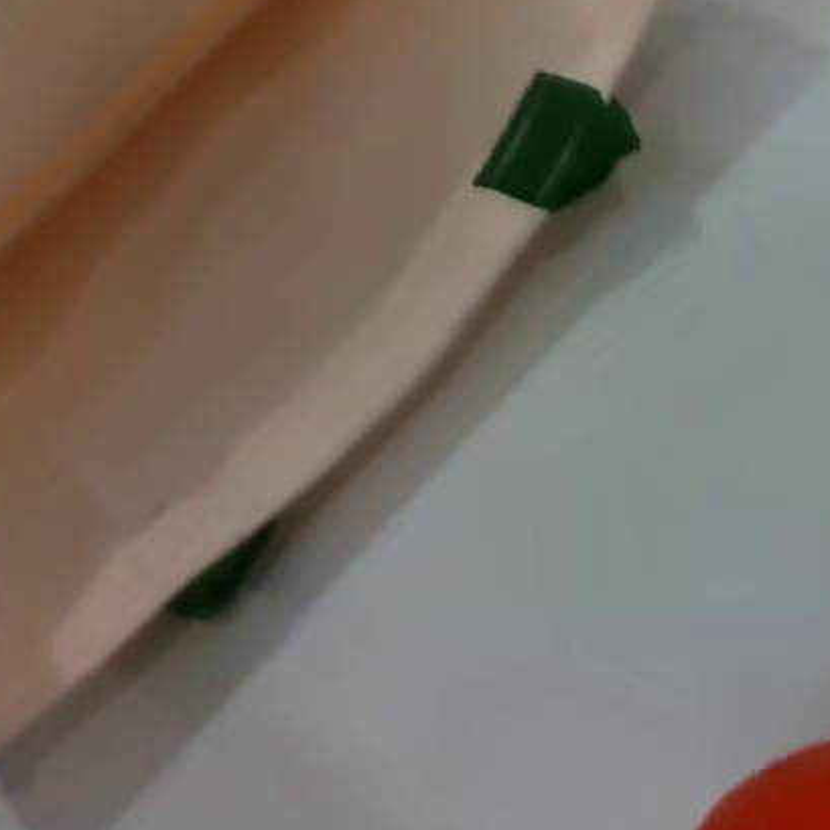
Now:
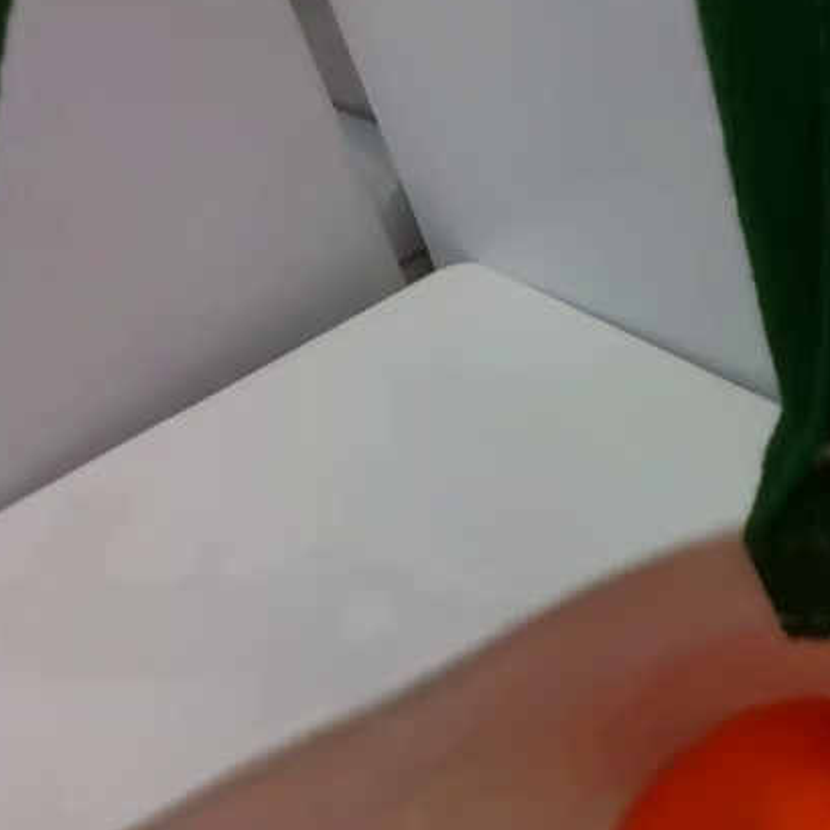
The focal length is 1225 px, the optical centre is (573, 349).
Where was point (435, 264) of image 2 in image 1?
out of view
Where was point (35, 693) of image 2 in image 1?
out of view
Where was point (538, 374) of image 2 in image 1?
out of view
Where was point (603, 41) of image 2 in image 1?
out of view
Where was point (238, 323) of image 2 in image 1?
out of view
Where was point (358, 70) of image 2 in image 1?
out of view
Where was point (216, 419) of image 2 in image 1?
out of view
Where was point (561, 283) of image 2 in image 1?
out of view
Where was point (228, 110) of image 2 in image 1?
out of view
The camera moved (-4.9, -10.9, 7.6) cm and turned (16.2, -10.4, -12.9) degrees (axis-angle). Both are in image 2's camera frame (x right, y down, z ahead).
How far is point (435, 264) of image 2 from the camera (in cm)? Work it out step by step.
In image 1: out of view, so can't triangulate
Estimated depth ≈ 88.3 cm
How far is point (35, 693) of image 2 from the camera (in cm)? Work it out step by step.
In image 1: out of view, so can't triangulate
Estimated depth ≈ 55.5 cm
